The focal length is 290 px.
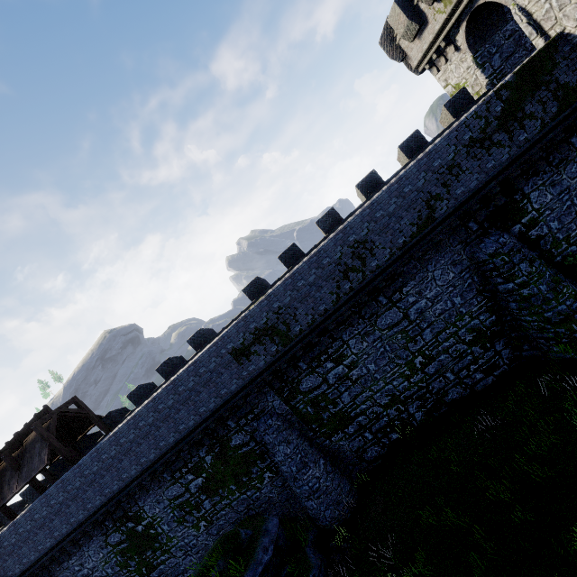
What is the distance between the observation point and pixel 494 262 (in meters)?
12.1

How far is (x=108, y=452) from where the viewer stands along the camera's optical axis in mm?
15258

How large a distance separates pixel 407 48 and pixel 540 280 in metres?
15.1

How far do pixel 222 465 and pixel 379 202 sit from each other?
50.8 ft

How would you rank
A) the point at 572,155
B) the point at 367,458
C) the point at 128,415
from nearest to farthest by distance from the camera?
the point at 572,155 → the point at 367,458 → the point at 128,415

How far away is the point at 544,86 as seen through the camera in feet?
36.5

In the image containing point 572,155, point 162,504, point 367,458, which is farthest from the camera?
point 162,504

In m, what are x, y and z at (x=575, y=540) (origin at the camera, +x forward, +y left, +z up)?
(7.79, -7.76, -6.81)

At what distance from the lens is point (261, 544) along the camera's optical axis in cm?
1234

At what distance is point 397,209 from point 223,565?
17.0 meters

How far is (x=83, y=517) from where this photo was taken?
52.7 ft

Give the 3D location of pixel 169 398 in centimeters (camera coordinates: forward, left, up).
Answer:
(1448, 600, -554)

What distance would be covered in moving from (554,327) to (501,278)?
8.68 feet

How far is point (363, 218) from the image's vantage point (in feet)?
40.7

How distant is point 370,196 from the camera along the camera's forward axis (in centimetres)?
1602

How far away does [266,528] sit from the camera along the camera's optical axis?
43.6ft

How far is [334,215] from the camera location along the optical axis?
16578mm

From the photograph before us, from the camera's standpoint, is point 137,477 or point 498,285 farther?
point 137,477

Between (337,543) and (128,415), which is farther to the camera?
(128,415)

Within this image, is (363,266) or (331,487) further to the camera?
(331,487)

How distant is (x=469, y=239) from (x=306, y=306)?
7801 mm

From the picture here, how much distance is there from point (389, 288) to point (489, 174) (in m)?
6.07

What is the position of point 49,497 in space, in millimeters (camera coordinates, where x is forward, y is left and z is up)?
(16000, 13275, -11575)
